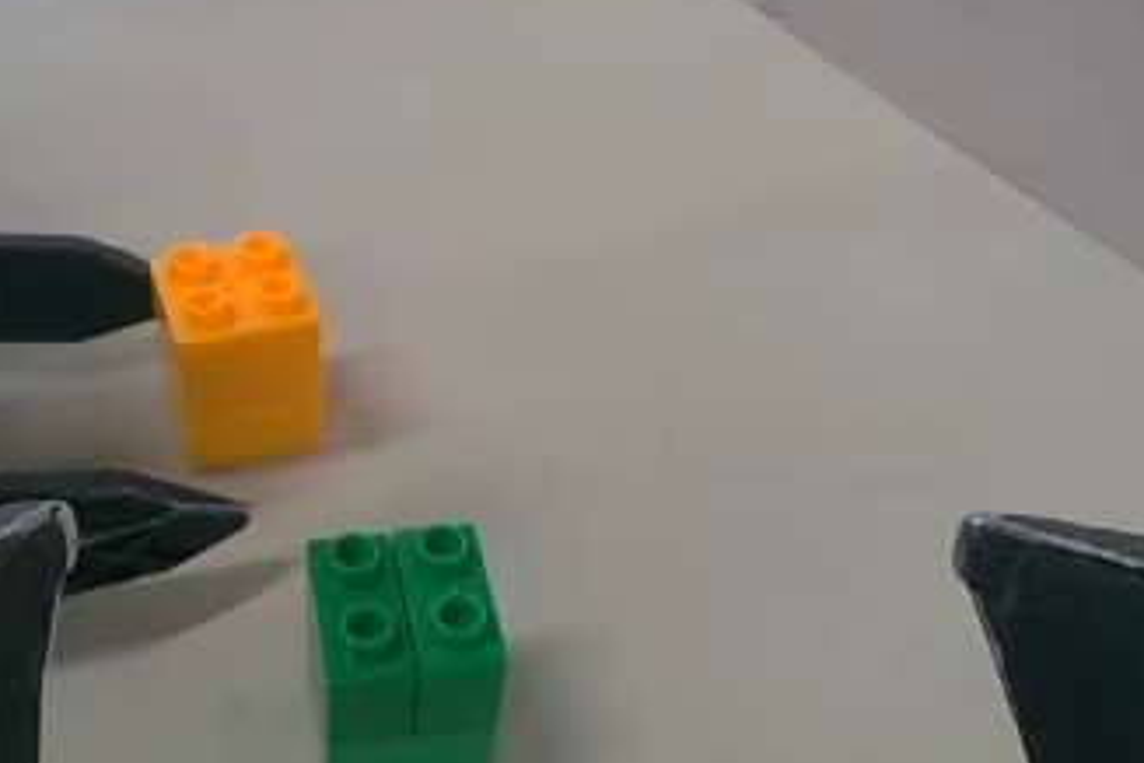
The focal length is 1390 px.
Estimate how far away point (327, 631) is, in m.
0.234
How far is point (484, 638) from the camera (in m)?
0.233
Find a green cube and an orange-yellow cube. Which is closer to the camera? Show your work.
Green cube: at (442, 565), depth ~ 23.9 cm
Orange-yellow cube: at (239, 313), depth ~ 28.6 cm
Depths: 23.9 < 28.6
Closer to the camera: green cube
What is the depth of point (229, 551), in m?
0.289
